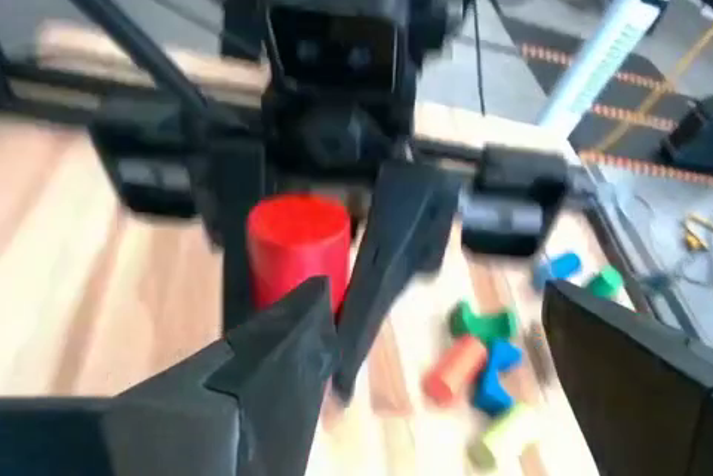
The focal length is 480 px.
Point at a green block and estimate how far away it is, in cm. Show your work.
Pixel: (491, 328)
Edges: (449, 316), (516, 331)
Apparent size = √((516 − 449)² + (331 − 316)²) = 69 px
Real size ≈ 6.7 cm
Distance = focal length × real size / apparent size = 480 × 6.7 / 69 = 46.6 cm
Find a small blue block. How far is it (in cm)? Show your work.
Pixel: (571, 263)
Edges: (534, 278), (579, 260)
Apparent size = √((579 − 534)² + (278 − 260)²) = 48 px
Real size ≈ 5.9 cm
Distance = focal length × real size / apparent size = 480 × 5.9 / 48 = 59.0 cm
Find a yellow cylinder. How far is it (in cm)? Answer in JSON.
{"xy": [507, 436], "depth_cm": 40.3}
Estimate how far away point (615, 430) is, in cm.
7.8
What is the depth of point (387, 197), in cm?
16.6
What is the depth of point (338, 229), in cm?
13.8
